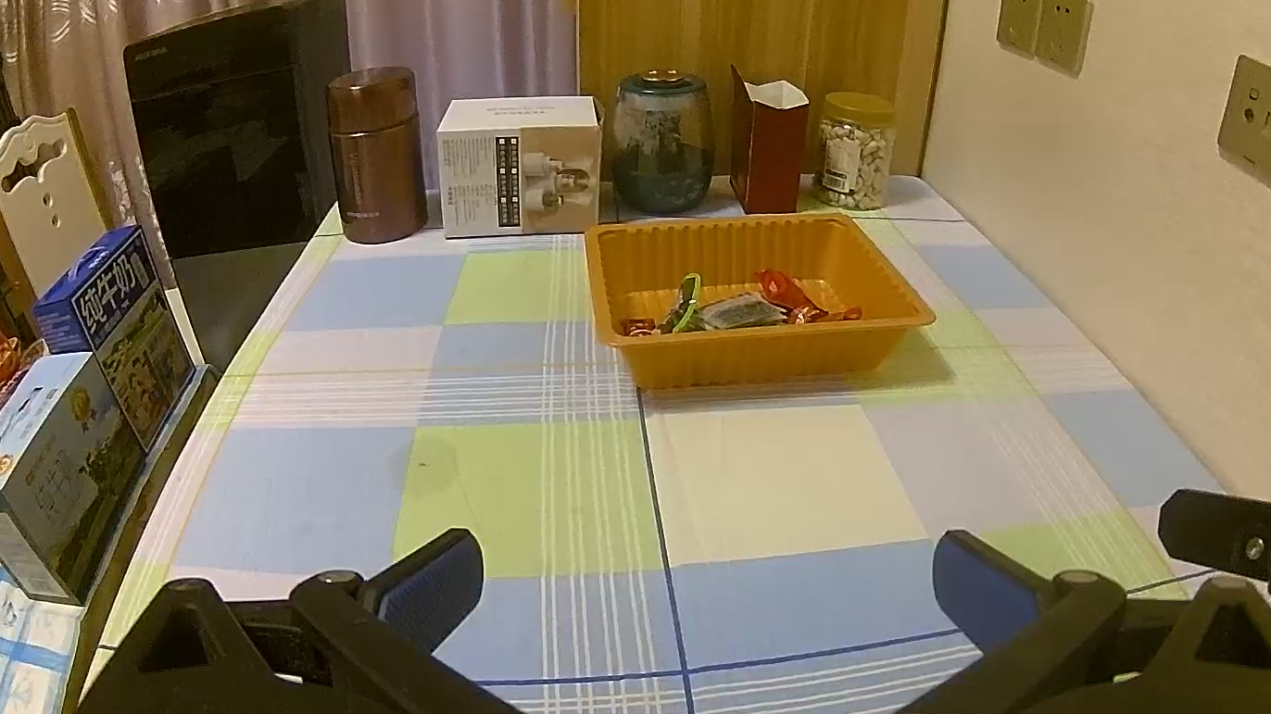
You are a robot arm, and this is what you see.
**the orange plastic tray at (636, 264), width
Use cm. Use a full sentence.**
For the orange plastic tray at (636, 264), the width is 27.3 cm.

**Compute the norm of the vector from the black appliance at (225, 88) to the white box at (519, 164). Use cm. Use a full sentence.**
Taking depth into account, the black appliance at (225, 88) and the white box at (519, 164) are 53.8 cm apart.

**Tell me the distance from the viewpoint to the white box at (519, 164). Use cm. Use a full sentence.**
From where the picture was taken, the white box at (519, 164) is about 72.8 cm away.

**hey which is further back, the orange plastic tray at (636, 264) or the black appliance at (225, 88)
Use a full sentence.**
In this photo, of the orange plastic tray at (636, 264) and the black appliance at (225, 88), the more distant one is the black appliance.

